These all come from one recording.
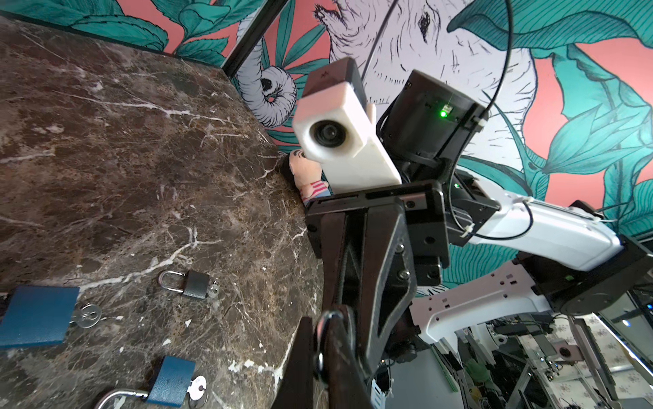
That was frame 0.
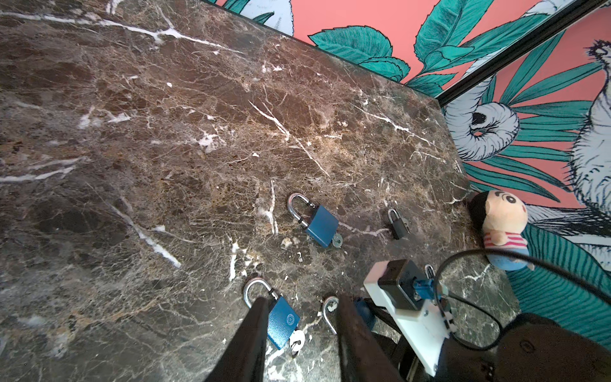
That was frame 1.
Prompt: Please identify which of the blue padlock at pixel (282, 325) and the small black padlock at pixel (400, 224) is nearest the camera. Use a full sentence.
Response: Between the blue padlock at pixel (282, 325) and the small black padlock at pixel (400, 224), the one that comes first in depth is the blue padlock.

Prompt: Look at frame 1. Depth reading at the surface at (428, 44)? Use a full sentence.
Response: The z-distance from the camera to the surface at (428, 44) is 553 mm.

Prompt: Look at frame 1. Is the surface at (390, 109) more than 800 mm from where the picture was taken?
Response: nope

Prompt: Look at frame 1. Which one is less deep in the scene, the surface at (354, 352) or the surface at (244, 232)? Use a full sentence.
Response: The surface at (354, 352) and the surface at (244, 232) differ in depth, and the closer of them is the surface at (354, 352).

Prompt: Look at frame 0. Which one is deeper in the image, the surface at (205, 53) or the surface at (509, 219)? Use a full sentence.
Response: Between the surface at (509, 219) and the surface at (205, 53), the greater distance from the camera belongs to the surface at (205, 53).

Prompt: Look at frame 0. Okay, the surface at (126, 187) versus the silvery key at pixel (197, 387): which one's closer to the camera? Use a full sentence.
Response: Looking at the surface at (126, 187) and the silvery key at pixel (197, 387), what sits nearer the lens is the silvery key at pixel (197, 387).

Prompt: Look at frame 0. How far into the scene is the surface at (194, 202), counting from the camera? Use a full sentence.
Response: From the lens, the surface at (194, 202) is about 382 mm away.

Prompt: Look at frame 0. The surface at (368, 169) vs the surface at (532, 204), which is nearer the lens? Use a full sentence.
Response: Measured from the camera, the closer of the surface at (368, 169) and the surface at (532, 204) is the surface at (368, 169).

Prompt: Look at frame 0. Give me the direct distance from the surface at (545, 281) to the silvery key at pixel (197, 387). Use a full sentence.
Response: A straight line from the surface at (545, 281) to the silvery key at pixel (197, 387) would be 473 mm long.

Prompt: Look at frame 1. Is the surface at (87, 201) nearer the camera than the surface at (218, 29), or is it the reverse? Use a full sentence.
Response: Between the surface at (87, 201) and the surface at (218, 29), the one that comes first in depth is the surface at (87, 201).

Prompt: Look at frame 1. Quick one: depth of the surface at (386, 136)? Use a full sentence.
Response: In camera coordinates, the surface at (386, 136) has a depth of 487 mm.

